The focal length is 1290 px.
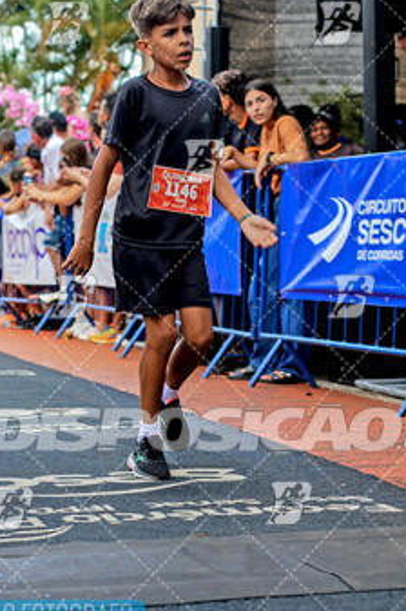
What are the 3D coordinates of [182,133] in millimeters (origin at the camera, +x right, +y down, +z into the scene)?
(-87, -715, 5350)

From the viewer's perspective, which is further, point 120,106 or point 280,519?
point 120,106

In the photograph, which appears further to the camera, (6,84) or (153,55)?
(6,84)

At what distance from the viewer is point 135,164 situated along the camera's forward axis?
5331mm

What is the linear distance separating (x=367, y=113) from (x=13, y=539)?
6.57 metres

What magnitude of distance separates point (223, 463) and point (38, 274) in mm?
8276

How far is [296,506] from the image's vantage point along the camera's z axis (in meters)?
4.61

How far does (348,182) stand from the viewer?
7.83 metres

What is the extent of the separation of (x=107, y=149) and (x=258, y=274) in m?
3.86

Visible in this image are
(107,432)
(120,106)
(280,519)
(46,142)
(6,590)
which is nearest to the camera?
(6,590)

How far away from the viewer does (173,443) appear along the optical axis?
5536 millimetres

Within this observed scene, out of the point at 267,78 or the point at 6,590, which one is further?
the point at 267,78

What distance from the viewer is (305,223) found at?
839 cm

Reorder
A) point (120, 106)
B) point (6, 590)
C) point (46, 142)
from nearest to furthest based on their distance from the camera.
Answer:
point (6, 590) → point (120, 106) → point (46, 142)

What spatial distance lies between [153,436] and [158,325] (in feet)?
1.50

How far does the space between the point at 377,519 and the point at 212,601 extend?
1257 mm

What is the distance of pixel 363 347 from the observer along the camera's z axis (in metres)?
7.71

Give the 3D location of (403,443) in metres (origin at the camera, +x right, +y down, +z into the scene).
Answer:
(0.97, 0.67, 6.23)

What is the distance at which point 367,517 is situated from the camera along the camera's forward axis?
14.5ft

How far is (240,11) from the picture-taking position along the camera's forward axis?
1501 centimetres

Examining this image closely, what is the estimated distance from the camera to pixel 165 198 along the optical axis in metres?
5.29

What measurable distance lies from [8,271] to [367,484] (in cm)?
964

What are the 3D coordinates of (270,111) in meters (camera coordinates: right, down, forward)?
(0.48, -1.37, 9.13)
